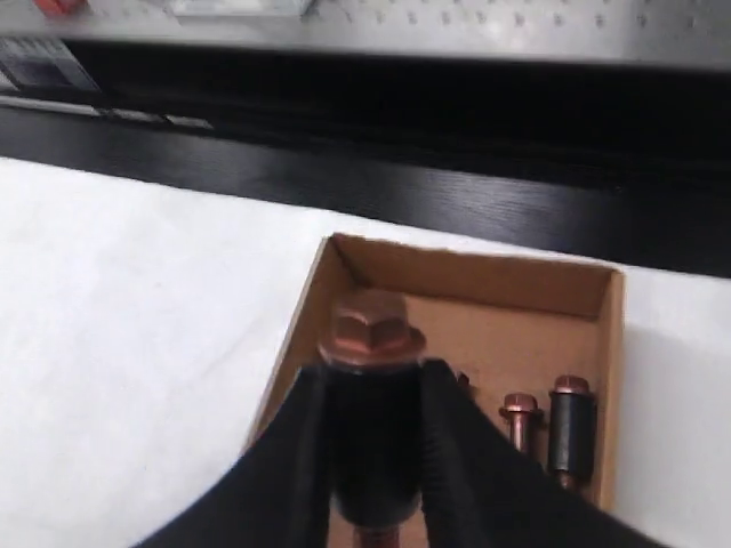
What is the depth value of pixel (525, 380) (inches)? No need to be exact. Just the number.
11
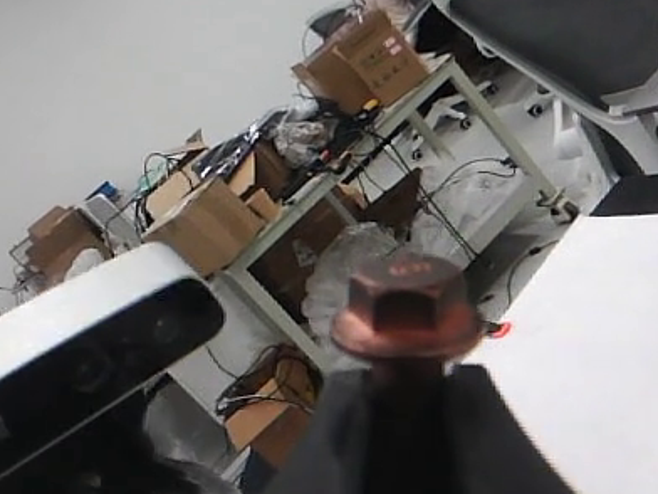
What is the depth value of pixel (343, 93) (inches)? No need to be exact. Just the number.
107
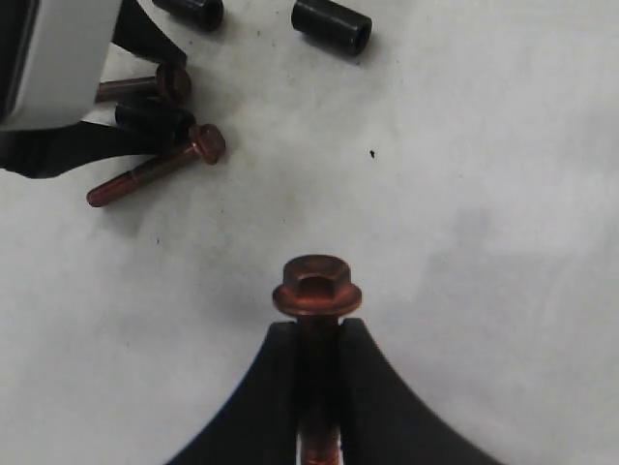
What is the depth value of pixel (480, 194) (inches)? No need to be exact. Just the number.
8
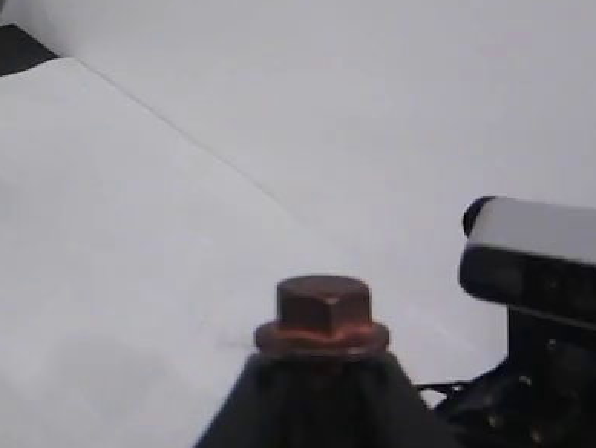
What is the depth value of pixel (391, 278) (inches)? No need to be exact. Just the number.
30
